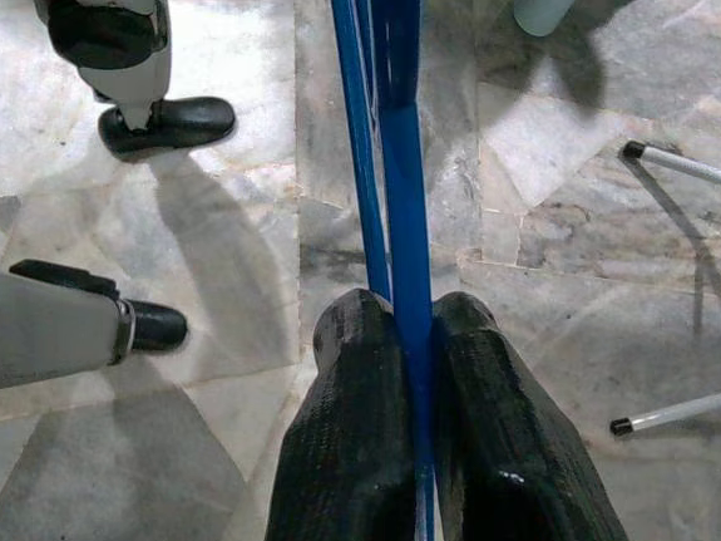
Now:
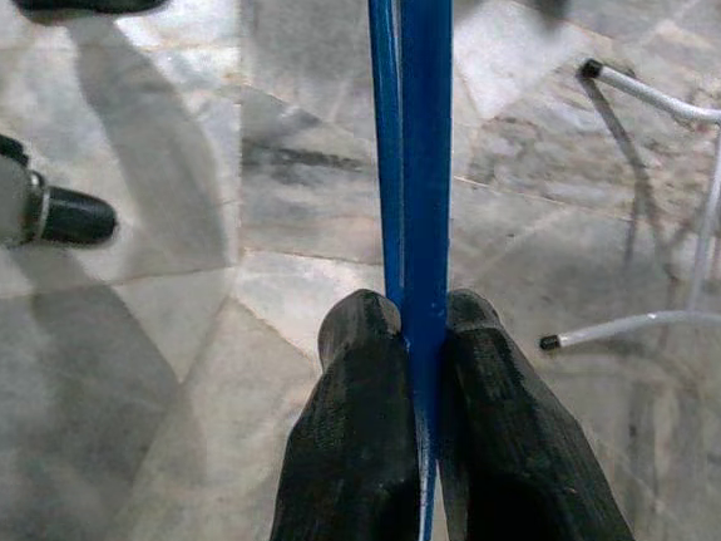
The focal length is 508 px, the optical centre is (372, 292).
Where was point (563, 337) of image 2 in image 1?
[636, 419]
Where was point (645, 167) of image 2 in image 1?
[703, 238]
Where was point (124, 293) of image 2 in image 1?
[194, 395]
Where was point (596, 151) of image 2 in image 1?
[648, 227]
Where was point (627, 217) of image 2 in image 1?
[691, 290]
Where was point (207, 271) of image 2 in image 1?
[270, 371]
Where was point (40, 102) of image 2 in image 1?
[125, 227]
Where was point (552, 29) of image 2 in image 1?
[589, 117]
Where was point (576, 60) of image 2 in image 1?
[616, 143]
